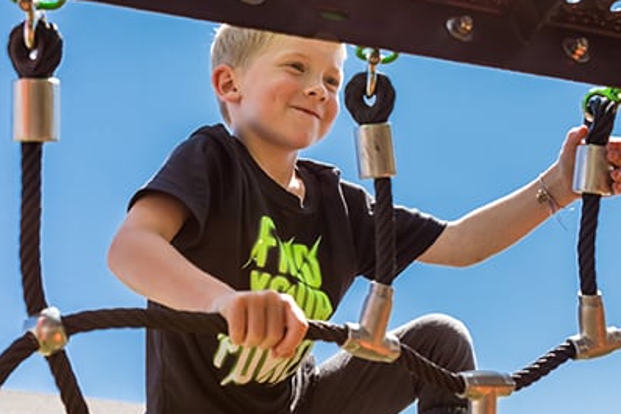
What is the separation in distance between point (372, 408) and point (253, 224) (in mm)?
372

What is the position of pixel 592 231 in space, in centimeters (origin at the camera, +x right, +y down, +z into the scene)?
(26, 2, 85)

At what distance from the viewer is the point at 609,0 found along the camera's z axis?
868 millimetres

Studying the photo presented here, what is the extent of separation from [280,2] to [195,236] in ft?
2.04

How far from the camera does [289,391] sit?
1.47m

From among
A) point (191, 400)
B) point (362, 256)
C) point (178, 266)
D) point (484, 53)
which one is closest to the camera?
point (484, 53)

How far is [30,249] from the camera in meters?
0.68

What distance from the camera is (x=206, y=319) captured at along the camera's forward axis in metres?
0.73

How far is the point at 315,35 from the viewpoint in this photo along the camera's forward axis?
784mm

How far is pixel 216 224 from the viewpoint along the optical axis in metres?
1.38

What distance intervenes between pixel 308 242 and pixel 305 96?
25 centimetres

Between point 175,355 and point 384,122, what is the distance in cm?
74

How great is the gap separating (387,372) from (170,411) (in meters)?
0.37

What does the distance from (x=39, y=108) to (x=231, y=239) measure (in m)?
0.71

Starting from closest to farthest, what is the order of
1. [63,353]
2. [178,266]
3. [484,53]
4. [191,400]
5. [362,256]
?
[63,353]
[484,53]
[178,266]
[191,400]
[362,256]

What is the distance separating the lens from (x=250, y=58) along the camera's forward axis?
163 cm

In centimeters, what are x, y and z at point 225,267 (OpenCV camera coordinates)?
(-13, 9, 138)

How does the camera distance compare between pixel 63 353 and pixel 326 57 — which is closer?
pixel 63 353

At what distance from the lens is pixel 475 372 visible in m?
0.83

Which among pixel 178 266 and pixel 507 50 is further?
pixel 178 266

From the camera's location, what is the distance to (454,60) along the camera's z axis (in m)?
0.84

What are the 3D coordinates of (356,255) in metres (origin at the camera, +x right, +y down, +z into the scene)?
(0.08, 0.09, 1.63)

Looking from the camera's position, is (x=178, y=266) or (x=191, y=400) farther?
(x=191, y=400)
